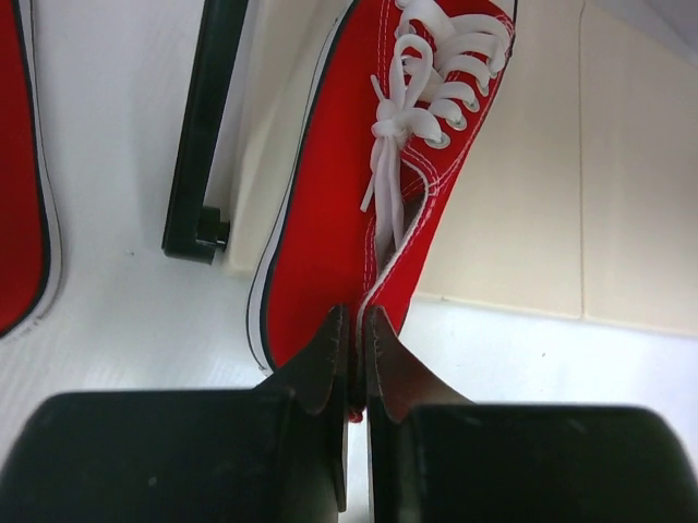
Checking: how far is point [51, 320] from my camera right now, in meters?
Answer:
It's about 0.177 m away.
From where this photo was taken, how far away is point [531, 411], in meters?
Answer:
That's 0.033 m.
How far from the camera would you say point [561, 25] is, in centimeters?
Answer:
I'd estimate 30.9 cm.
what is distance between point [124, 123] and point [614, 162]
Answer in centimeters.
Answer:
About 32.3 cm apart.
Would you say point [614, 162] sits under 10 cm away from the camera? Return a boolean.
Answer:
False
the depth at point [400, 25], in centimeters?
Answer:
Its depth is about 17.5 cm.
